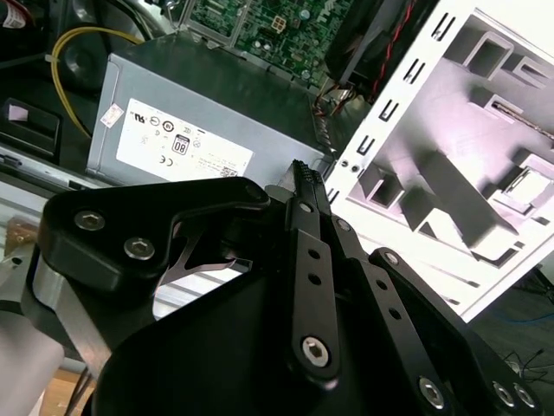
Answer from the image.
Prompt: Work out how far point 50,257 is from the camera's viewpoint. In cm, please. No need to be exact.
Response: 7 centimetres

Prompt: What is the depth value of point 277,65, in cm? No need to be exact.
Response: 32 centimetres

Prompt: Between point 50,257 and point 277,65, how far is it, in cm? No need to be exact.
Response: 29 centimetres

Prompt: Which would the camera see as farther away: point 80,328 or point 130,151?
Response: Point 130,151

